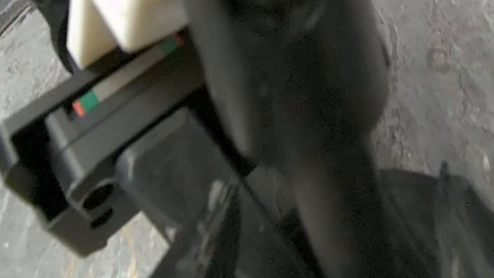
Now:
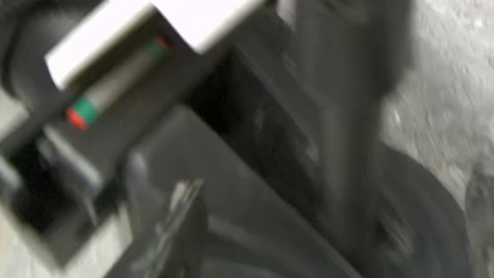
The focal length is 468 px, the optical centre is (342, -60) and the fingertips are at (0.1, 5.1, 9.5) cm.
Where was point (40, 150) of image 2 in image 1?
[47, 135]
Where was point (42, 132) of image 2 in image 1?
[46, 121]
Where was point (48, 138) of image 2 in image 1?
[47, 122]
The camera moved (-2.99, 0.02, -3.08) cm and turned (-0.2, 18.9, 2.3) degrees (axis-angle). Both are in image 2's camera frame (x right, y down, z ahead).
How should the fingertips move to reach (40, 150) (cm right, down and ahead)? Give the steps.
Same point in image 1: (47, 135)
Lens distortion: small
Corrected for the turn = (47, 135) rotated by (0.2, -18.9, -2.3) degrees = (-225, 219)
Shift in x = -225 - 40 = -265 px
Pixels from centre = -225 - 342 = -567 px
Depth = (focal length × move right - pixels from centre × move ahead) / shift = (468 × (-2.99) - (-567) × (-3.08)) / (-265) = (-1399.32 - 1746.36) / (-265) = -3145.68 / (-265) = 11.9 cm
Right of the camera ≈ -7.7 cm
Down from the camera ≈ 5.0 cm
From the fingertips = (right, down, depth) - fingertips = (-7.7, 5.0, 11.9) - (0.1, 5.1, 9.5) = (-7.8, -0.1, 2.4) cm
Between the fingers? no
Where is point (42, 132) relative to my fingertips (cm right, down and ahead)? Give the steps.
Same point in image 1: (46, 121)
Lens distortion: small
Corrected for the turn = (46, 121) rotated by (0.2, -18.9, -2.3) degrees = (-227, 201)
Shift in x = -227 - 42 = -269 px
Pixels from centre = -227 - 342 = -569 px
Depth = (focal length × move right - pixels from centre × move ahead) / shift = (468 × (-2.99) - (-569) × (-3.08)) / (-269) = (-1399.32 - 1752.52) / (-269) = -3151.84 / (-269) = 11.7 cm
Right of the camera ≈ -7.5 cm
Down from the camera ≈ 4.5 cm
From the fingertips = (right, down, depth) - fingertips = (-7.5, 4.5, 11.7) - (0.1, 5.1, 9.5) = (-7.6, -0.6, 2.2) cm
Between the fingers? no
